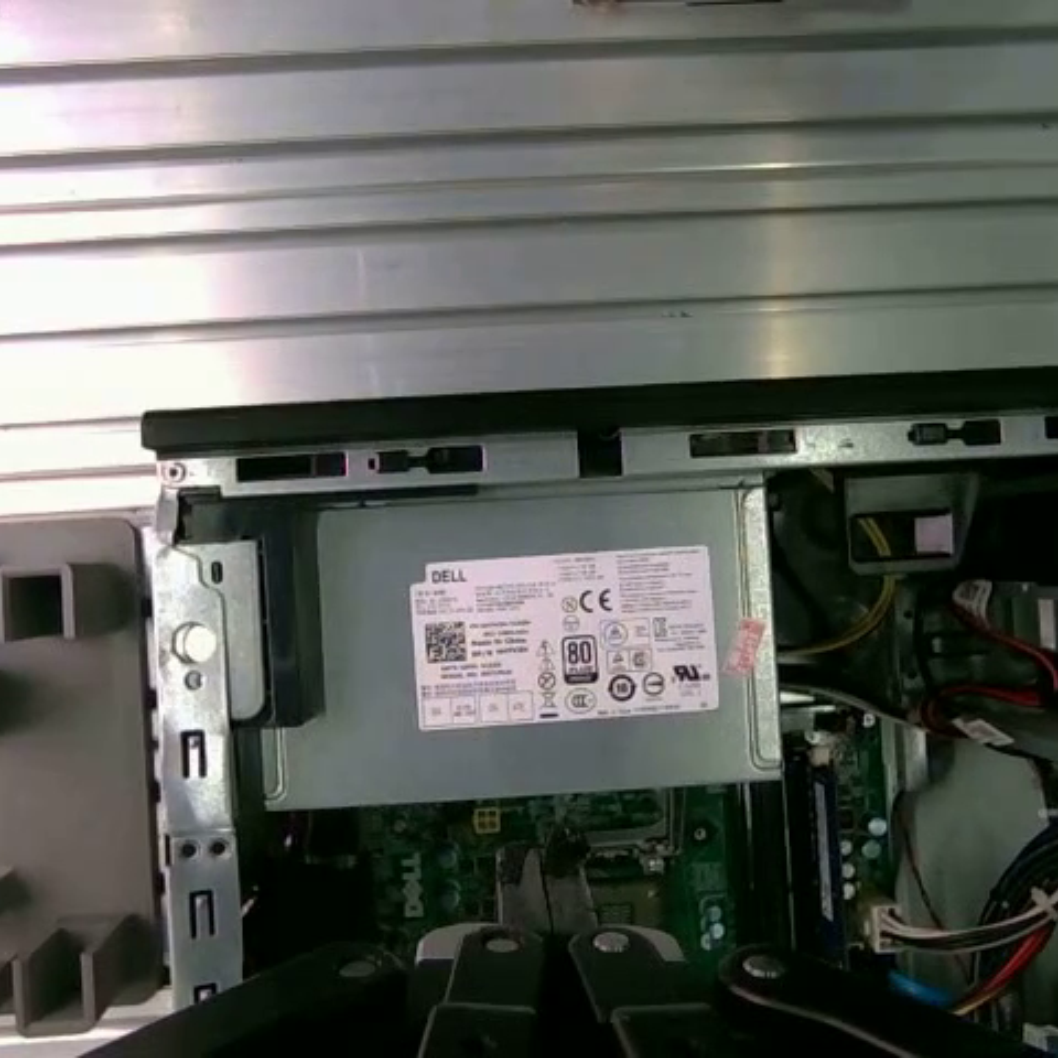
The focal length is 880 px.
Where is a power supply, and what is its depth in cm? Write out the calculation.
Position in the image: (534, 649)
Edges: (323, 657), (759, 630)
Size in the image = √((759 − 323)² + (657 − 630)²) = 437 px
Physical size ≈ 11.2 cm
Depth = focal length × physical size ÷ size in the image = 880 × 11.2 ÷ 437 = 22.6 cm
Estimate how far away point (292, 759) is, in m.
0.221
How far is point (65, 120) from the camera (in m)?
0.385
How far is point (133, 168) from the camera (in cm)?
38.6
